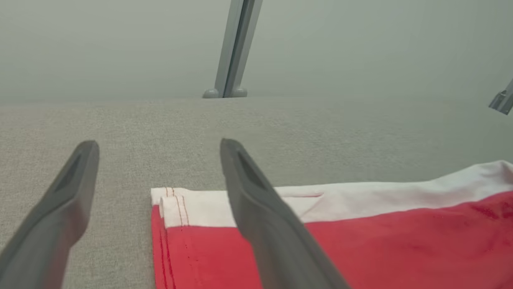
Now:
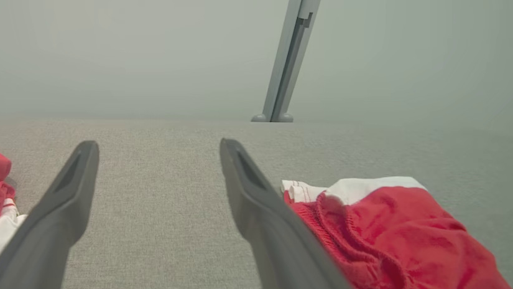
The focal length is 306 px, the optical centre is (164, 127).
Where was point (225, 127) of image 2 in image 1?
[172, 107]
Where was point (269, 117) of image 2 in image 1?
[222, 91]
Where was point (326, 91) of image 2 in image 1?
[281, 60]
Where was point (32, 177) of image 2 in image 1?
out of view
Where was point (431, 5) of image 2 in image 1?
out of view
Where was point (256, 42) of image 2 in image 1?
[204, 5]
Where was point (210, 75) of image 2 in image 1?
[153, 44]
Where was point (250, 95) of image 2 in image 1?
[201, 67]
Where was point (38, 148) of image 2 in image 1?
out of view
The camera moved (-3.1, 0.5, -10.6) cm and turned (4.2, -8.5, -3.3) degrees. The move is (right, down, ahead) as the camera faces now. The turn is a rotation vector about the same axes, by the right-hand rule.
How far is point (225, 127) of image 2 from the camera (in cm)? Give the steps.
In image 1: (172, 107)
Lens distortion: small
Corrected for the turn = (172, 107) rotated by (-4.2, 8.5, 3.3) degrees = (218, 131)
Shift in x = 218 - 225 = -7 px, too small to triangulate
Depth by eye ~ 48.3 cm
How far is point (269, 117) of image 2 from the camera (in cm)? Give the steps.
In image 1: (222, 91)
Lens distortion: small
Corrected for the turn = (222, 91) rotated by (-4.2, 8.5, 3.3) degrees = (272, 117)
Shift in x = 272 - 269 = 3 px, too small to triangulate
Depth by eye ~ 83.0 cm
